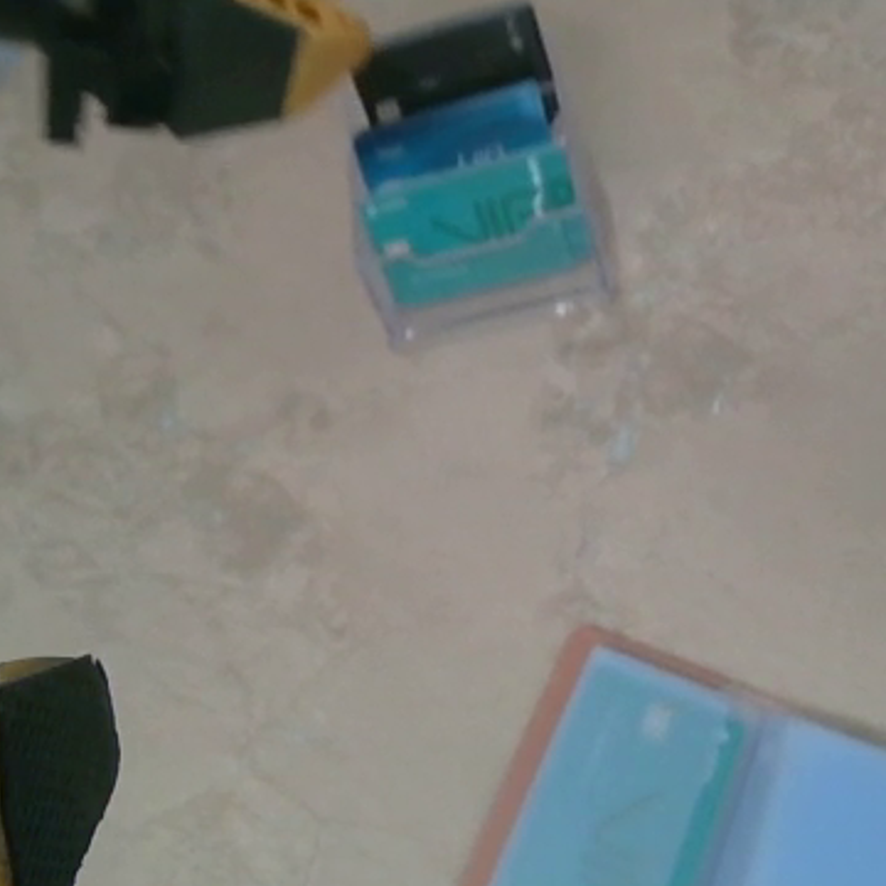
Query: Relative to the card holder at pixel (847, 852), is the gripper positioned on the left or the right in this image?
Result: Left.
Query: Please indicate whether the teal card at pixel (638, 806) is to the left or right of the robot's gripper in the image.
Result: Right.
